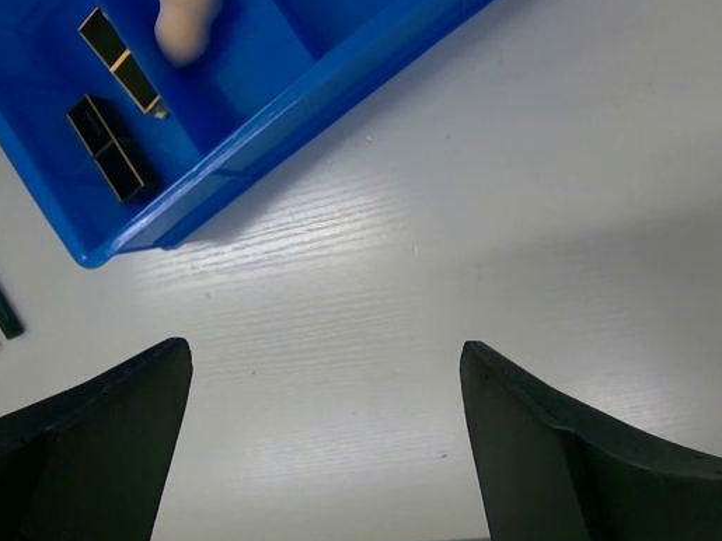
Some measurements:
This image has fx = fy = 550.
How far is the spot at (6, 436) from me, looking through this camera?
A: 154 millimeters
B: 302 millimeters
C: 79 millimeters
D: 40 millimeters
C
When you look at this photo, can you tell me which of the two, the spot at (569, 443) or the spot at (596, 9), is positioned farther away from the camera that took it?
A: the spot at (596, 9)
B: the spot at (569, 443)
A
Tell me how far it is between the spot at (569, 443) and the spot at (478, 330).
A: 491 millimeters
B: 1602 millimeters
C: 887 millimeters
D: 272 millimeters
D
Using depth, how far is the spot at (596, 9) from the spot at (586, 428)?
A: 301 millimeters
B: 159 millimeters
A
